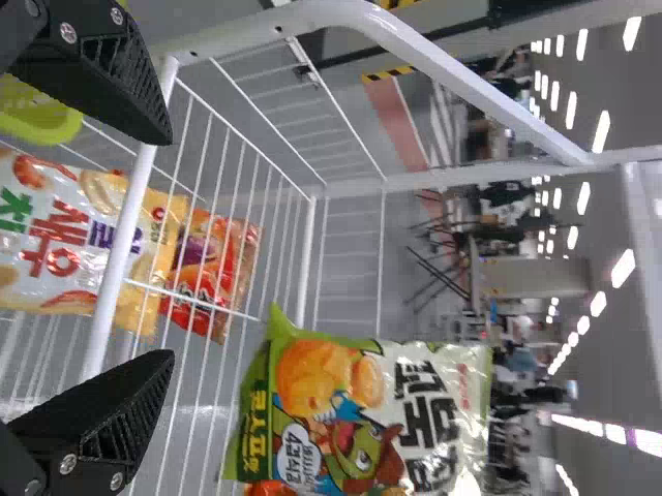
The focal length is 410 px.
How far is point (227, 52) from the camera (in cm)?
30.6
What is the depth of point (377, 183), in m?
0.49
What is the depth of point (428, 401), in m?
0.36
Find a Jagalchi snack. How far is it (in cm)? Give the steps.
Location: (345, 415)
Endpoints: (240, 393), (487, 441)
Apparent size = sqrt((487 - 240)^2 + (441 - 393)^2) = 252 px
Physical size ≈ 22.7 cm
Distance = focal length * physical size / apparent size = 410 * 22.7 / 252 = 36.9 cm
